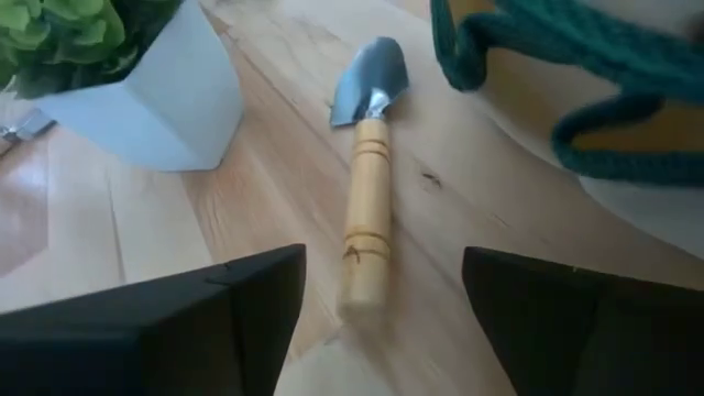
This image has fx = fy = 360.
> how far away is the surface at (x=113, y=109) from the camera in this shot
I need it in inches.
6.1 in
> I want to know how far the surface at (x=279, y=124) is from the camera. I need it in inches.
8.2 in
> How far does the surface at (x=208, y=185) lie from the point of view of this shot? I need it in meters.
0.197 m
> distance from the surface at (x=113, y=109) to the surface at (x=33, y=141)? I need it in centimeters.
20.6 cm
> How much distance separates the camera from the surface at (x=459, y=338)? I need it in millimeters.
119 mm
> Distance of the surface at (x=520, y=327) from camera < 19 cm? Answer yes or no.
Yes
